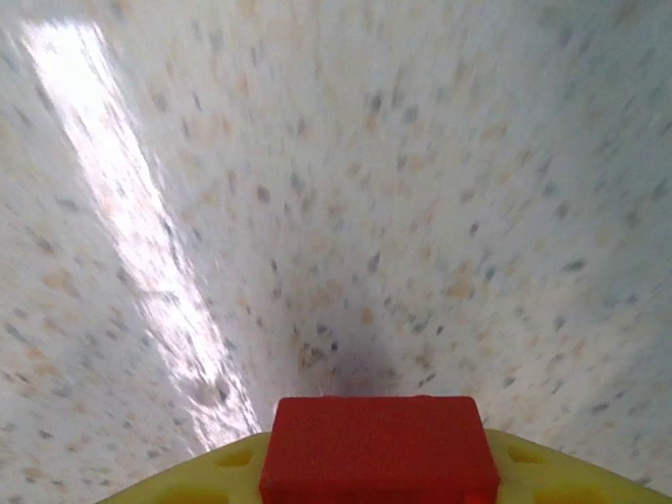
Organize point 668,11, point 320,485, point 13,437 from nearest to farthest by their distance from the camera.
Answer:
point 320,485 < point 668,11 < point 13,437

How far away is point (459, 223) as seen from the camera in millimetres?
106

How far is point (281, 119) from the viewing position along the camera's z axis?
0.335 feet

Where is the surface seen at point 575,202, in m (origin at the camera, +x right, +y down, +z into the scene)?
(0.048, -0.010, 0.104)

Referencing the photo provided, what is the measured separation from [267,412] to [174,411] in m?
0.02

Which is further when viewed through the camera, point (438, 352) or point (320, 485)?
point (438, 352)

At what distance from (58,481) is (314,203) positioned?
0.09m

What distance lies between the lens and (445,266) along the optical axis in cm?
10.9

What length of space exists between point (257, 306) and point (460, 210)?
46 millimetres

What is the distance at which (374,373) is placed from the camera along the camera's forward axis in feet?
0.38

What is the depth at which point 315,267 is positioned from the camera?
0.11 meters

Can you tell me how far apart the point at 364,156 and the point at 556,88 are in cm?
3.8

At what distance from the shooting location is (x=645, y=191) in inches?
4.05

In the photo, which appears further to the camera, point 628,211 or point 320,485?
point 628,211

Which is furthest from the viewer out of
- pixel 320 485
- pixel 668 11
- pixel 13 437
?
pixel 13 437

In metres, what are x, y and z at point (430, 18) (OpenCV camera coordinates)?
(0.017, -0.042, 0.096)

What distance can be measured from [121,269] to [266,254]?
0.03 m

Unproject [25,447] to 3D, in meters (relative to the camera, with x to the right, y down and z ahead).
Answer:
(-0.070, 0.044, 0.124)

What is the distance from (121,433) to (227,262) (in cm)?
4.8

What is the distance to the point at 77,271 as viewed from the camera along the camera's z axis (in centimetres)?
11.2

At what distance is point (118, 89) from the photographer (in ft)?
0.33

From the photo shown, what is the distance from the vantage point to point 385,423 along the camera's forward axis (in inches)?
3.22
